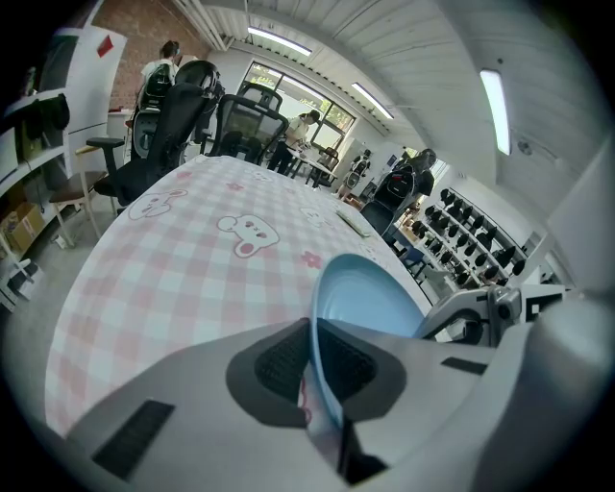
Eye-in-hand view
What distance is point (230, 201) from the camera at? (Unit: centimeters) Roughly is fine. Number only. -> 23
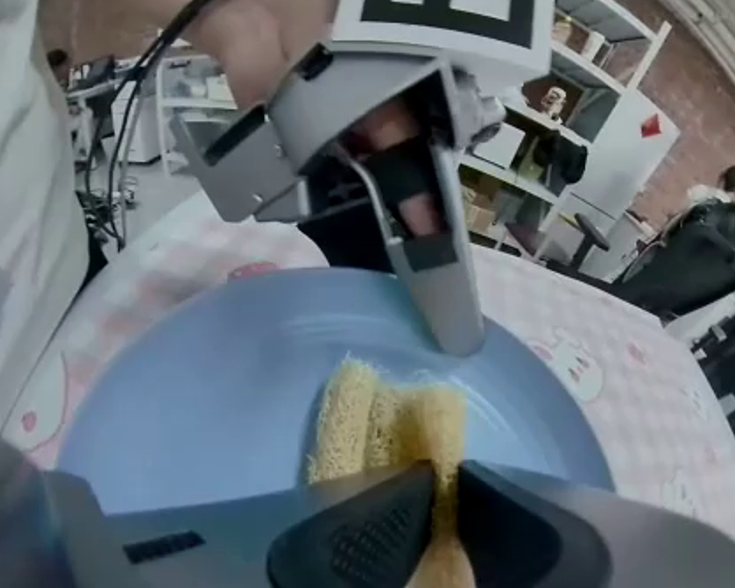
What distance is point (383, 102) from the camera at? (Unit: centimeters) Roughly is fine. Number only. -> 7
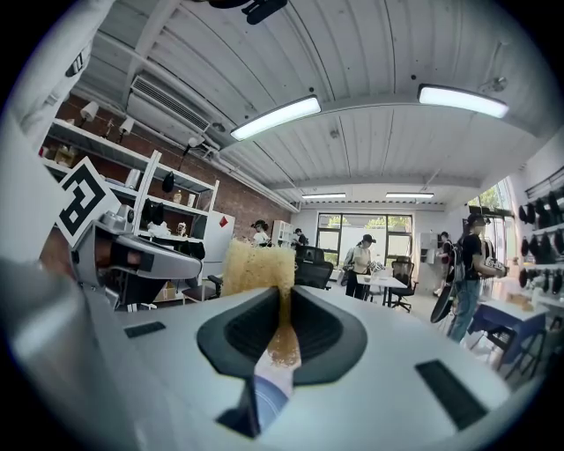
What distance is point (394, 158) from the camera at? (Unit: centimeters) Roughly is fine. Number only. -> 188
